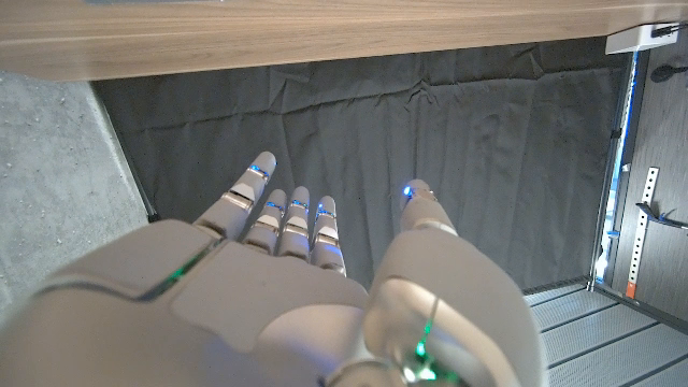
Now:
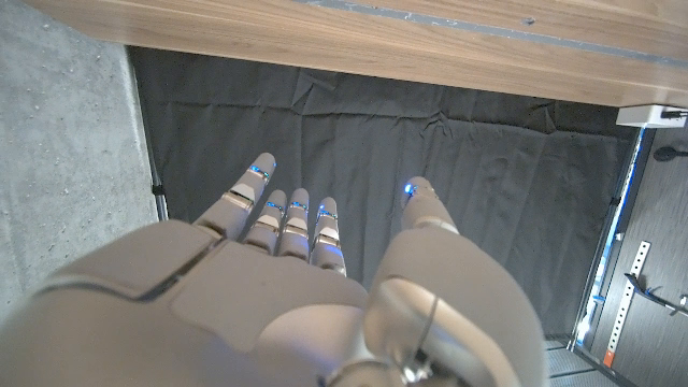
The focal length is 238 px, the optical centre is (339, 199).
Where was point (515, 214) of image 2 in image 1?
[515, 168]
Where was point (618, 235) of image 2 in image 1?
[625, 167]
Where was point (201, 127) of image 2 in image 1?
[183, 147]
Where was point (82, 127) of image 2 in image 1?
[61, 174]
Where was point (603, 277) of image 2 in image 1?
[615, 212]
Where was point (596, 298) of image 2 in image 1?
[610, 233]
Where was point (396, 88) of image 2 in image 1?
[371, 66]
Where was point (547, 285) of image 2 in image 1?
[558, 232]
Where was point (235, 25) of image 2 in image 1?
[189, 37]
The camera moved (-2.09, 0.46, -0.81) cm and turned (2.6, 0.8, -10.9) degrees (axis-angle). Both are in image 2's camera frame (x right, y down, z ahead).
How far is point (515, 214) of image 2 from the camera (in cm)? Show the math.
In image 1: (515, 168)
Lens distortion: small
Without the rotation = (515, 168) rotated by (-2.6, -0.8, 10.9) degrees = (511, 212)
Shift in x = 511 - 515 = -4 px, too small to triangulate
Depth ≈ 82.7 cm
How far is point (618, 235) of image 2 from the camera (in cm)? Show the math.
In image 1: (625, 167)
Lens distortion: small
Without the rotation = (625, 167) rotated by (-2.6, -0.8, 10.9) degrees = (617, 232)
Shift in y = 232 - 235 = -3 px, too small to triangulate
Depth ≈ 88.3 cm
